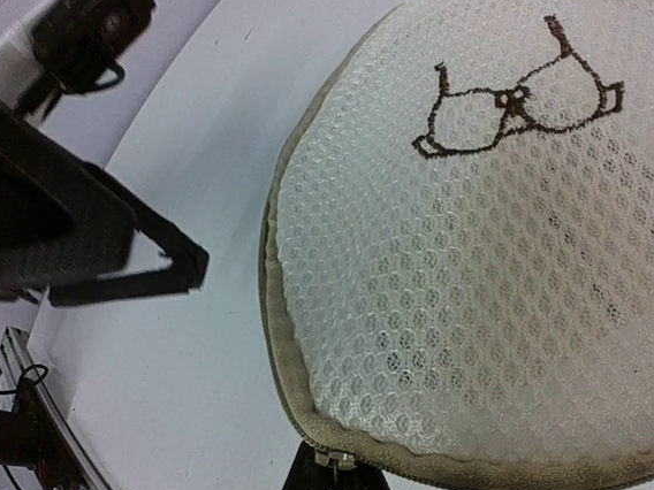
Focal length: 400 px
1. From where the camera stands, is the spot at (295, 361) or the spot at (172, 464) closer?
the spot at (295, 361)
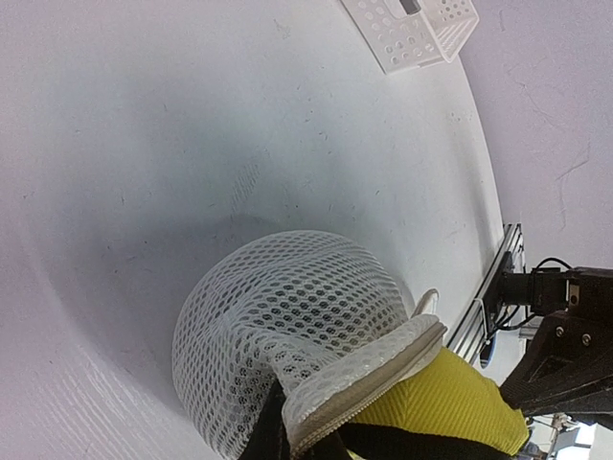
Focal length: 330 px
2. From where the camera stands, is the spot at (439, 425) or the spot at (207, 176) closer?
the spot at (439, 425)
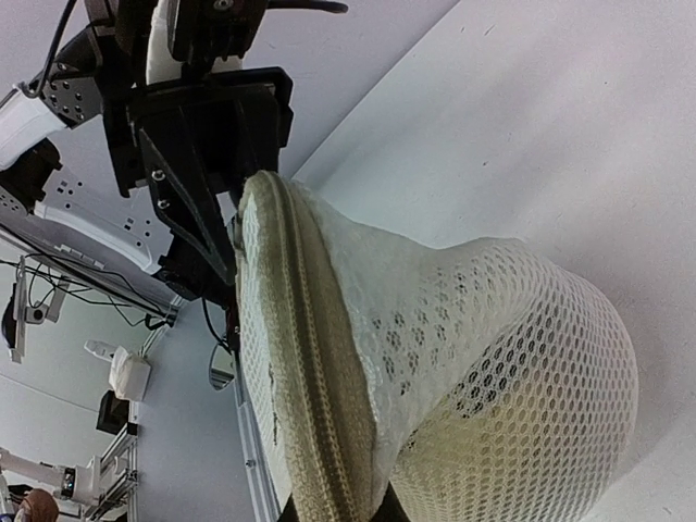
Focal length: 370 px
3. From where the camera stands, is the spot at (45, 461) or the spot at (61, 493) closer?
the spot at (61, 493)
